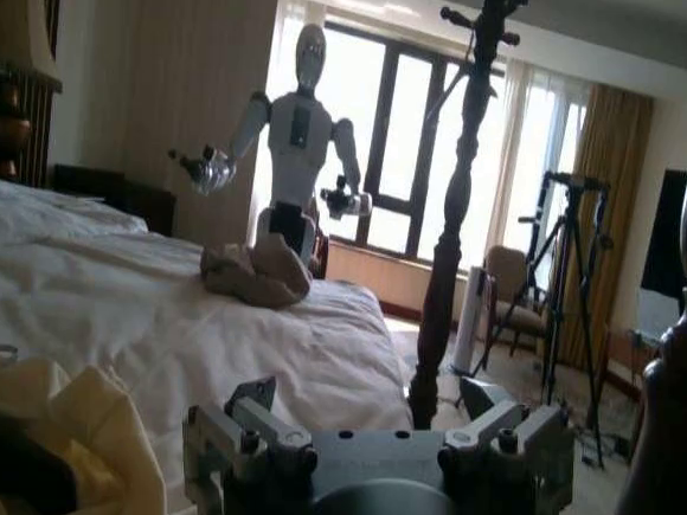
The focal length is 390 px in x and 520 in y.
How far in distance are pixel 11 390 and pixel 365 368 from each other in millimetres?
563

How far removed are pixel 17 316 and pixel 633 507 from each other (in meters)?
0.877

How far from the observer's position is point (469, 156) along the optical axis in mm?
1126

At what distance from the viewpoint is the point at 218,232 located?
3.389m

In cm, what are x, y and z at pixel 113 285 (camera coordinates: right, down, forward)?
(-54.2, 5.0, 89.9)

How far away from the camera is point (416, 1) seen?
3.414m

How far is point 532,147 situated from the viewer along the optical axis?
435.8cm

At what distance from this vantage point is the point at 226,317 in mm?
856

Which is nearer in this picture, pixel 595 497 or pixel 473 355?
pixel 595 497

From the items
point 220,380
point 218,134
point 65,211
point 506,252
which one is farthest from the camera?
point 506,252

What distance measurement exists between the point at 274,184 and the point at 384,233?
9.571 ft

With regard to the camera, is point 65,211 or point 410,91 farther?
point 410,91

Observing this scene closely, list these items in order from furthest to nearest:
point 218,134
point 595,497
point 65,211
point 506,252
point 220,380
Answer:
1. point 506,252
2. point 218,134
3. point 595,497
4. point 65,211
5. point 220,380

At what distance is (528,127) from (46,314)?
4691 mm

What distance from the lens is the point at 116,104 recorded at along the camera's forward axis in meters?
3.205

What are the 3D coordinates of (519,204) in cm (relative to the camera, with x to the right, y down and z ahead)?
(199.6, -45.3, 435.0)

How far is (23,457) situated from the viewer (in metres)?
0.343

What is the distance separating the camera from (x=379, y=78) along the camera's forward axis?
4.541 metres

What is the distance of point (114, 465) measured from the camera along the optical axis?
1.167 ft

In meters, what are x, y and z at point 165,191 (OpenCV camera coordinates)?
(-1.492, -0.415, 3.209)

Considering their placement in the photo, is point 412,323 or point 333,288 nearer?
point 333,288

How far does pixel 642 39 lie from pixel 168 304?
4119 mm

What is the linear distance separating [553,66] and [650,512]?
4.638 m
